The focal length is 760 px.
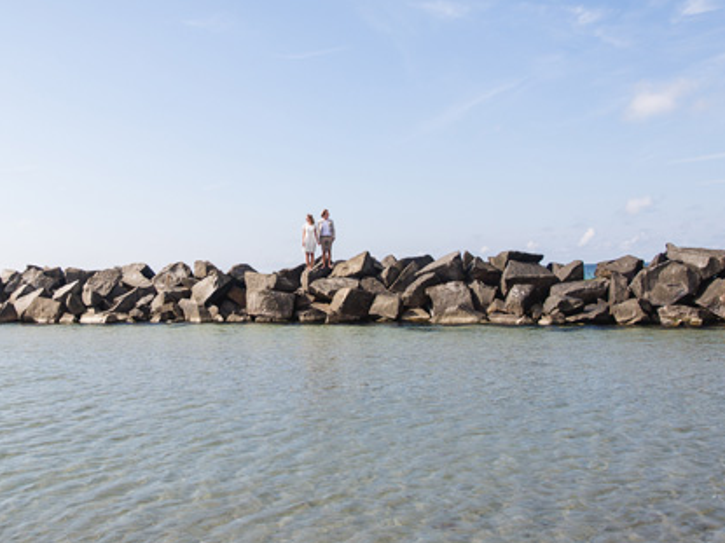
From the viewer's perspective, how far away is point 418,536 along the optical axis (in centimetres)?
503

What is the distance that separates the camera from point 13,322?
27.4m

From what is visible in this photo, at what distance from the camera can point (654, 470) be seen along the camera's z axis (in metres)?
6.72

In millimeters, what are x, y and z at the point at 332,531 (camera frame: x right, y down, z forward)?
(-203, 1741, 5083)

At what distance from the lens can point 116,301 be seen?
27.2 meters

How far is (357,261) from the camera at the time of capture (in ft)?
84.0

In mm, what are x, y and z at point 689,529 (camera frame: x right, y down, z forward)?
(2182, 1734, 5263)

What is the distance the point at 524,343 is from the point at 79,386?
1017cm

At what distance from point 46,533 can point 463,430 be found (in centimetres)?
452

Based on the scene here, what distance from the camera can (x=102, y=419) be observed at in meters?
8.70

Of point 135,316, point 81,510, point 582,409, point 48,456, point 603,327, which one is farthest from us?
point 135,316

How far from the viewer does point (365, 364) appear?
1392cm

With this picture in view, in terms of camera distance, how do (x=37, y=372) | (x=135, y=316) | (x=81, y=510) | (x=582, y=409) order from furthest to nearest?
(x=135, y=316), (x=37, y=372), (x=582, y=409), (x=81, y=510)

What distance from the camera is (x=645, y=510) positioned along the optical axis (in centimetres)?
563

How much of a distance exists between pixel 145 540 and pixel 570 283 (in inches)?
791

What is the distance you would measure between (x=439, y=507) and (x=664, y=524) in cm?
152

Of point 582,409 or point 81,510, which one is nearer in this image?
point 81,510

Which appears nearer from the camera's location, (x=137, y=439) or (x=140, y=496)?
(x=140, y=496)

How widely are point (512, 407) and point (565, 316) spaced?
13360 mm

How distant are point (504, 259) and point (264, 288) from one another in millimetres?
7869

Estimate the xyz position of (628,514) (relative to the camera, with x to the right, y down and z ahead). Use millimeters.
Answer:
(1879, 1726, 5547)

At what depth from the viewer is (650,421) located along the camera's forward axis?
8849 millimetres

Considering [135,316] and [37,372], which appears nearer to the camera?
[37,372]
